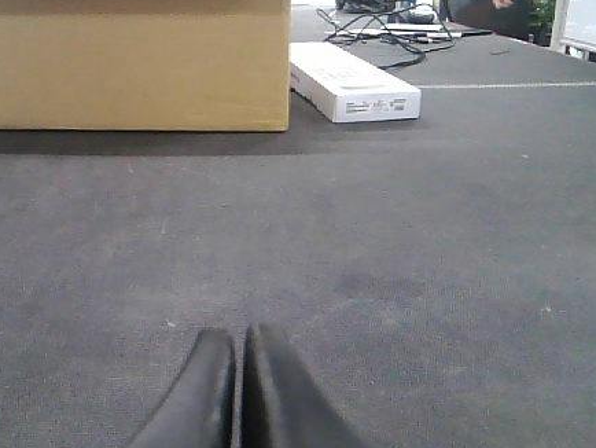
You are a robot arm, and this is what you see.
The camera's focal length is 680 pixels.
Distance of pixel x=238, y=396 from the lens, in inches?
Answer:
11.6 in.
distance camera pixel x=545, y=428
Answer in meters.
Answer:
0.398 m.
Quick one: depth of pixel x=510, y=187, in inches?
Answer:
30.7 in.
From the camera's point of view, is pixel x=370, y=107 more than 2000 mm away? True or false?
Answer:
False.
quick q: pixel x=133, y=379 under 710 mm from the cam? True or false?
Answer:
True.
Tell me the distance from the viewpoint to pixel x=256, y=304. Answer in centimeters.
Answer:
51.6 cm.
